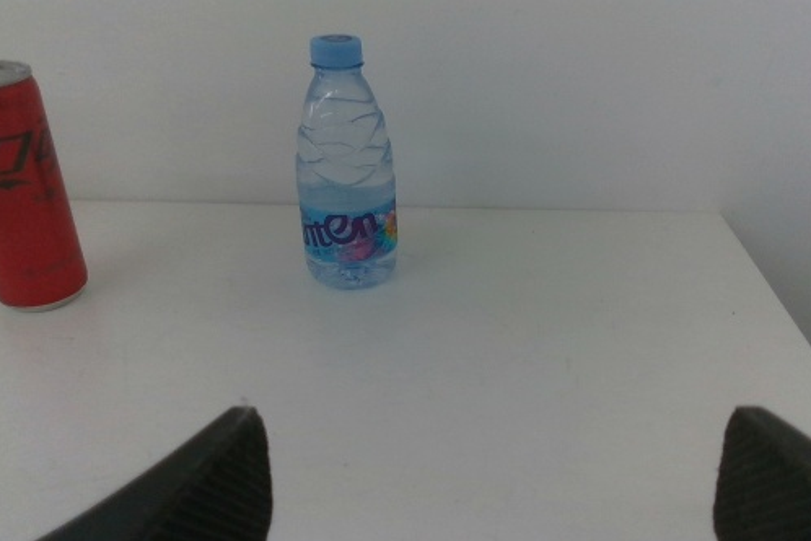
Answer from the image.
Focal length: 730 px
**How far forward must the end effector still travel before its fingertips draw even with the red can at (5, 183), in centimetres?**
32.9

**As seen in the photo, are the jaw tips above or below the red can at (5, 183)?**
below

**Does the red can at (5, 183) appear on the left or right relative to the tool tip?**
left

